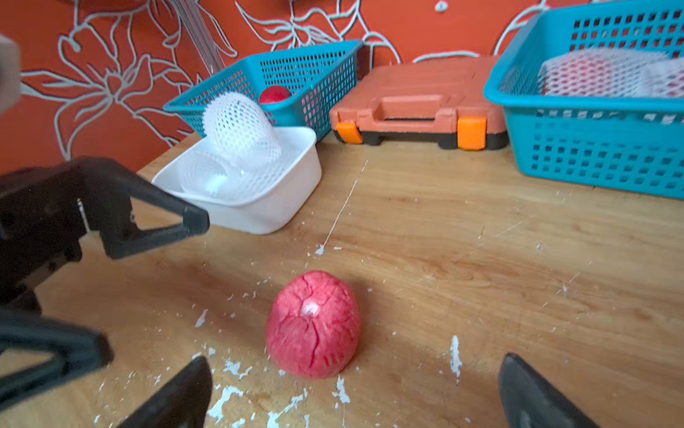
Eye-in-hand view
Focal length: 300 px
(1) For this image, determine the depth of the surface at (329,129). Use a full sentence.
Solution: The surface at (329,129) has a depth from the camera of 55.7 centimetres.
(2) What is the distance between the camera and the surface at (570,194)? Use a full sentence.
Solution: From the viewpoint of this photo, the surface at (570,194) is 29.9 centimetres away.
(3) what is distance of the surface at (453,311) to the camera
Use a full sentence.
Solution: Relative to the camera, the surface at (453,311) sits at a depth of 25.1 centimetres.
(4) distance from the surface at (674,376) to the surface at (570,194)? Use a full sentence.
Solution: The actual distance between the surface at (674,376) and the surface at (570,194) is close to 17.0 centimetres.
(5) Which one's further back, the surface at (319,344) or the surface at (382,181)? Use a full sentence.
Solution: Of the two, the surface at (319,344) and the surface at (382,181), the farther is the surface at (382,181).
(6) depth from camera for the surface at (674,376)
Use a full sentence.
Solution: From the look of it, the surface at (674,376) is 17.9 centimetres from the camera.
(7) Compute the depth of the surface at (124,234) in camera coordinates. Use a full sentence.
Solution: The depth of the surface at (124,234) is 21.5 centimetres.
